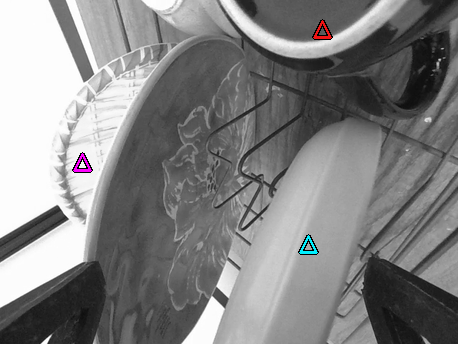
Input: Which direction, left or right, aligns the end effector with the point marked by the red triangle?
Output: right
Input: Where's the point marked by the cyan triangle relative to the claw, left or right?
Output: right
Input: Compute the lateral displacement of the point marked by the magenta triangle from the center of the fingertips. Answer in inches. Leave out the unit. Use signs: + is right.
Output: -4.1
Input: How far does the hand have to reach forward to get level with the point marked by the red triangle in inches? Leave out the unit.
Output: 0.4
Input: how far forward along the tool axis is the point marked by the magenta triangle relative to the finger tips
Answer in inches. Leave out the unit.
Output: 4.3
